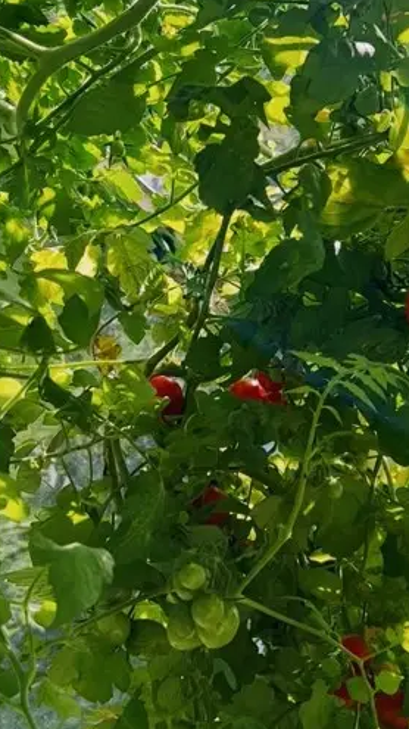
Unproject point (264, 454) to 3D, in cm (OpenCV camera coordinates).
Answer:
(4, 6, 74)

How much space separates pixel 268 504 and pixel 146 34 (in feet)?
1.14

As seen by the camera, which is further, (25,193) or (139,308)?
(139,308)

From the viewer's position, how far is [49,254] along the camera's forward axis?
953 millimetres

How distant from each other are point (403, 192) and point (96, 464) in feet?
2.65

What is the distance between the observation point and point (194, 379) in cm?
81

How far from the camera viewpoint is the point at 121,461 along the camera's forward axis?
845 mm

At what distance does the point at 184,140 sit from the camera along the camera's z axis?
2.80 feet

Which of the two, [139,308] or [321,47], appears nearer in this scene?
[321,47]

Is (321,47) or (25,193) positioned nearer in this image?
(321,47)

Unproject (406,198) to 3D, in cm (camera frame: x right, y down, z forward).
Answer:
(12, -10, 65)

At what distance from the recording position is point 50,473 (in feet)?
4.15

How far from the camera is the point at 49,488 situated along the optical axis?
54.3 inches

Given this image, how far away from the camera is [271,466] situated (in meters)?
0.77

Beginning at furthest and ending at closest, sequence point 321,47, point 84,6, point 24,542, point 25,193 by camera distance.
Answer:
point 24,542 → point 84,6 → point 25,193 → point 321,47

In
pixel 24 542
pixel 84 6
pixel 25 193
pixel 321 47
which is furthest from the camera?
pixel 24 542

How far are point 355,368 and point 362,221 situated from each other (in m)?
0.12

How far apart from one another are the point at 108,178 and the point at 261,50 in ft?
0.85

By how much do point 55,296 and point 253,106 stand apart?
1.00 ft

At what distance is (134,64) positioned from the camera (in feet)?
2.25

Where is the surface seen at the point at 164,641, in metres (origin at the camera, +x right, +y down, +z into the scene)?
(-0.03, 0.19, 0.74)

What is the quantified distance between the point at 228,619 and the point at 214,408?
0.44 feet

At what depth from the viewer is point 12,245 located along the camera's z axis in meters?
0.93
